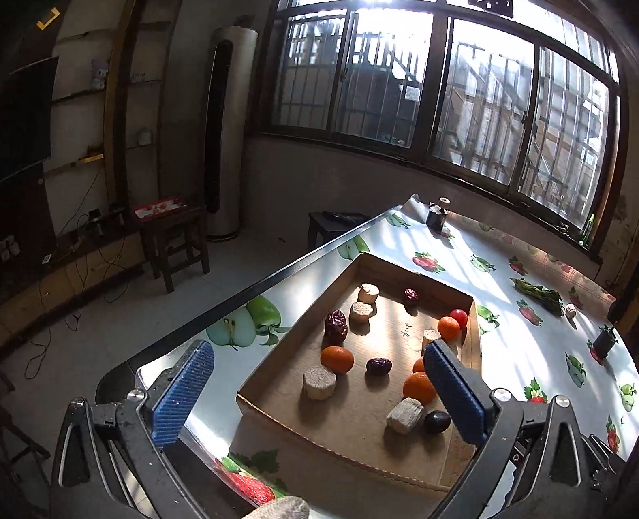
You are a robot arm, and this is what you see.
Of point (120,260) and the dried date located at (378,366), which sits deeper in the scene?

point (120,260)

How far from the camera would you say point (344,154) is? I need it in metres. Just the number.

1.501

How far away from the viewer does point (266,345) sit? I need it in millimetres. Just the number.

257

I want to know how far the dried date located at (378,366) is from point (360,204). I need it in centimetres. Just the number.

142.6

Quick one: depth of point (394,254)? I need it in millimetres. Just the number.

505

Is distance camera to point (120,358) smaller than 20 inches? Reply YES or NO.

NO.

